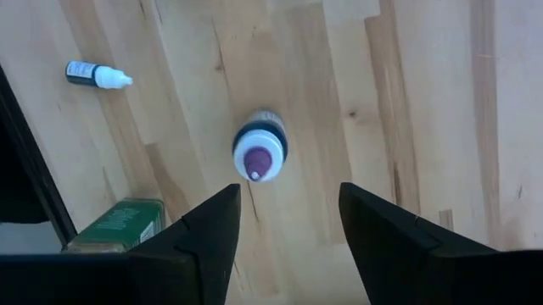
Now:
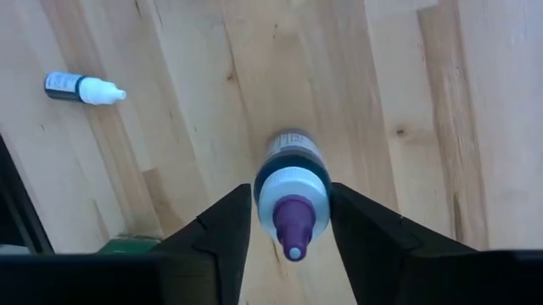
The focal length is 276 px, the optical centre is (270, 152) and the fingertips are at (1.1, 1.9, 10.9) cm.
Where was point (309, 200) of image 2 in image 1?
[270, 151]
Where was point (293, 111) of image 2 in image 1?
[267, 94]
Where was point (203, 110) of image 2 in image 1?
[195, 94]
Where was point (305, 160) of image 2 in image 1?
[272, 125]
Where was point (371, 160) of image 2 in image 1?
[329, 136]
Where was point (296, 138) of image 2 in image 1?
[269, 114]
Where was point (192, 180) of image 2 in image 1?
[186, 152]
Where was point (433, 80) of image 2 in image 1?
[377, 74]
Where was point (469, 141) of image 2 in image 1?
[405, 123]
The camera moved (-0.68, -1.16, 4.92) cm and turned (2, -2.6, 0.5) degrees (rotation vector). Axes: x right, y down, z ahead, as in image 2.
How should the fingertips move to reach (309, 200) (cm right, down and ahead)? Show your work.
In image 1: (270, 151)
Lens distortion: small
Corrected for the turn = (270, 151) rotated by (-2, 2.6, -0.5) degrees = (283, 161)
Parallax in y = 161 - 200 = -39 px
Pixels from centre = 161 - 152 = 9 px
Depth = (focal length × move down - pixels from centre × move ahead) / parallax = (276 × (-1.16) - 9 × 4.92) / (-39) = (-320.16 - 44.28) / (-39) = -364.44 / (-39) = 9.3 cm
Right of the camera = (x - centre x) × depth / focal length = (309 - 270) × 9.3 / 276 = 1.3 cm
Down from the camera = (y - centre y) × depth / focal length = (200 - 152) × 9.3 / 276 = 1.6 cm
Offset = (right, down, depth) - fingertips = (1.3, 1.6, 9.3) - (1.1, 1.9, 10.9) = (0.2, -0.3, -1.6) cm
Between the fingers? yes
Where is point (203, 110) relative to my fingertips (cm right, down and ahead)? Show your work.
In image 1: (195, 94)
Lens distortion: small
Corrected for the turn = (195, 94) rotated by (-2, 2.6, -0.5) degrees = (208, 105)
Parallax in x = 208 - 203 = 5 px, too small to triangulate
Estimated depth ≈ 19.1 cm
Right of the camera = (x - centre x) × depth / focal length = (203 - 270) × 19.1 / 276 = -4.6 cm
Down from the camera = (y - centre y) × depth / focal length = (110 - 152) × 19.1 / 276 = -2.9 cm
Offset = (right, down, depth) - fingertips = (-4.6, -2.9, 19.1) - (1.1, 1.9, 10.9) = (-5.7, -4.8, 8.2) cm
Between the fingers? no
